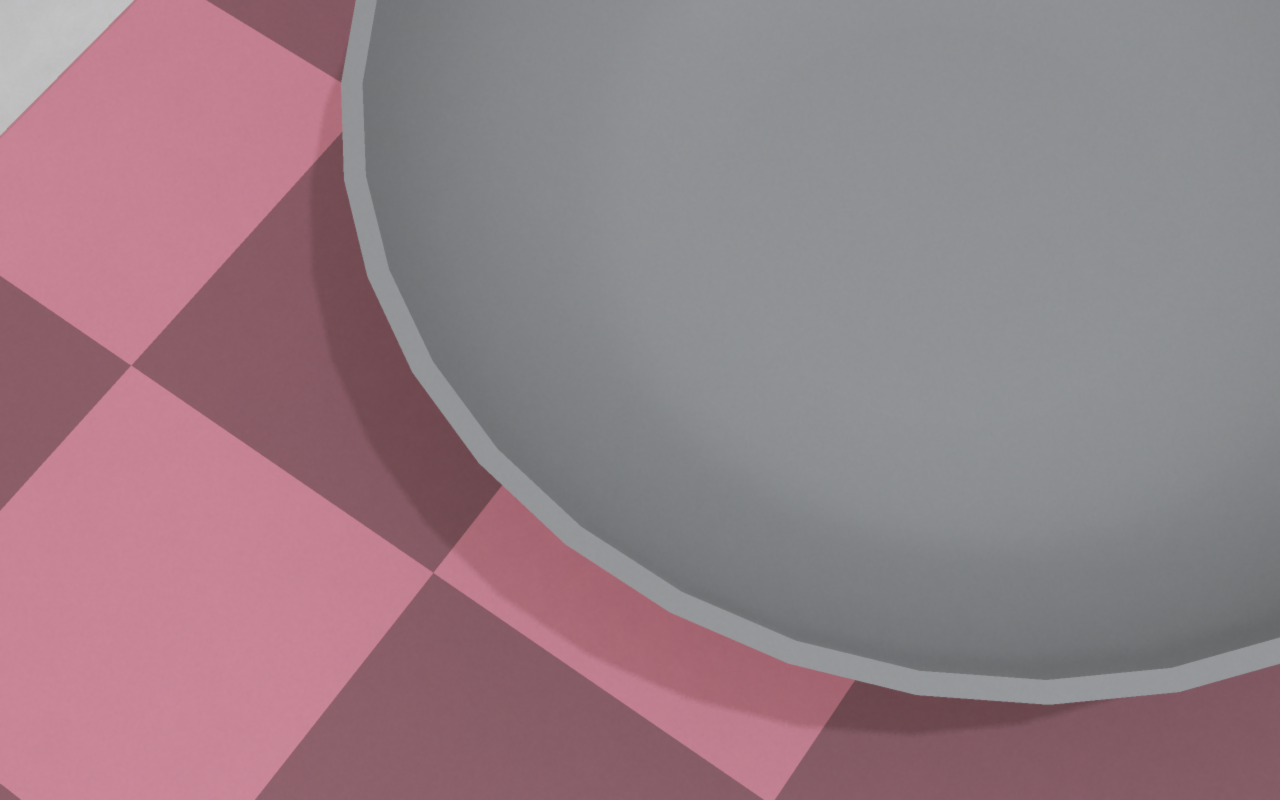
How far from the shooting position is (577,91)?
0.950 feet

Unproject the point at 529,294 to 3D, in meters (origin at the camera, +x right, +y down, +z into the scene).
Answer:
(-0.016, -0.016, 0.269)

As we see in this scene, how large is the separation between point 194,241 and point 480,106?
0.053m

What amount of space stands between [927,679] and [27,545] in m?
0.137

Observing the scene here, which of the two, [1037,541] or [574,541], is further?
[1037,541]

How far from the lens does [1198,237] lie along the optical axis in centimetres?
28.5

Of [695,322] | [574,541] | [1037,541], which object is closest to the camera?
[574,541]

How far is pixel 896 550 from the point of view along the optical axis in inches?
10.14

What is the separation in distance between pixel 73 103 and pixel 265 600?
96mm

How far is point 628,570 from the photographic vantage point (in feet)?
0.731

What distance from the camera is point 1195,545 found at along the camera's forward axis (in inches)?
9.93

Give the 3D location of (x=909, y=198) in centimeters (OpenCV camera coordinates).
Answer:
(4.3, -3.2, 28.9)

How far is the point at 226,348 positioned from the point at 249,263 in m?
0.015

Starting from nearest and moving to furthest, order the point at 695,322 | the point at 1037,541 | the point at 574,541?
1. the point at 574,541
2. the point at 1037,541
3. the point at 695,322

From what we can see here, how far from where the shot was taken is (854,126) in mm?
295

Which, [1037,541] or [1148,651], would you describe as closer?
[1148,651]

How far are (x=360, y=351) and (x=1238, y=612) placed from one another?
0.135 meters

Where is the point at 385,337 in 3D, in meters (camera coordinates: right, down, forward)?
(-0.040, -0.010, 0.285)

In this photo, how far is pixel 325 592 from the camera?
267 mm

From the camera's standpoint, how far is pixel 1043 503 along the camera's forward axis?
0.870 ft

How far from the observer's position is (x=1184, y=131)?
0.961 feet

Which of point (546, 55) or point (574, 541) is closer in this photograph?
point (574, 541)

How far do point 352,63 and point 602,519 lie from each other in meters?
0.074
